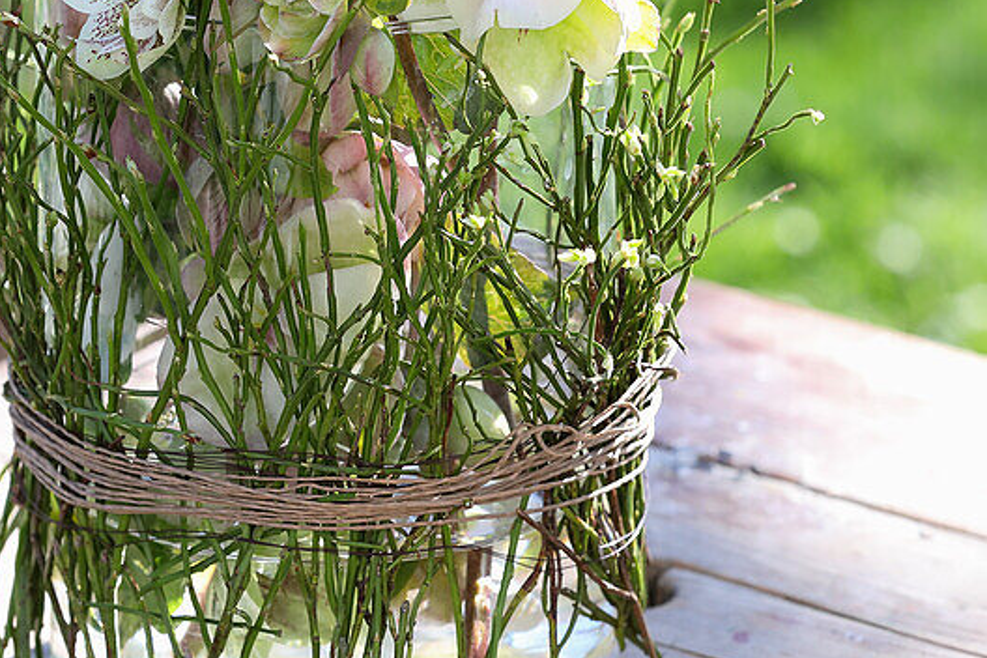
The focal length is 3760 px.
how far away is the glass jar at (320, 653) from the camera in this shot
Somewhere near 0.965 m.
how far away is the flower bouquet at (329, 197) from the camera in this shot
Somewhere near 0.940 m.
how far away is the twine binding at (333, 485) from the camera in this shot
Somewhere near 0.933 m.
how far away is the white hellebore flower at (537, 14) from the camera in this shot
Somewhere near 0.881 m.
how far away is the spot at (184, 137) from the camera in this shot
Somewhere near 0.923 m.
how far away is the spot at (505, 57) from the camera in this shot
Somewhere near 0.902 m.
